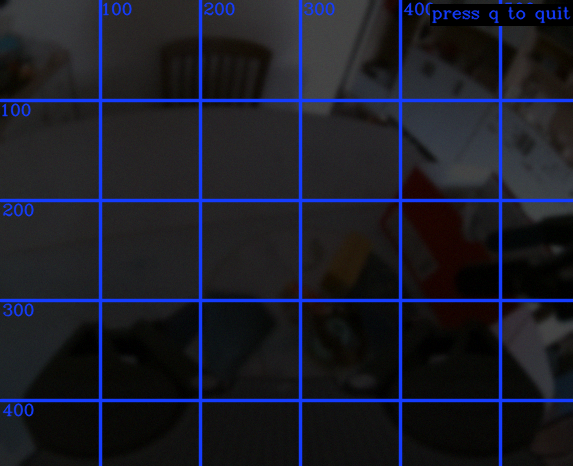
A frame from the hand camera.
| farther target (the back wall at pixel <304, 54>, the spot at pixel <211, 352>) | the back wall at pixel <304, 54> |
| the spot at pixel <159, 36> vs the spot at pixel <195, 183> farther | the spot at pixel <159, 36> |
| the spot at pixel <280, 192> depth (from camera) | 360 millimeters |
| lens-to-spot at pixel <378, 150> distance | 515 millimeters |
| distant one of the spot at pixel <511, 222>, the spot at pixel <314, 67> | the spot at pixel <314, 67> |
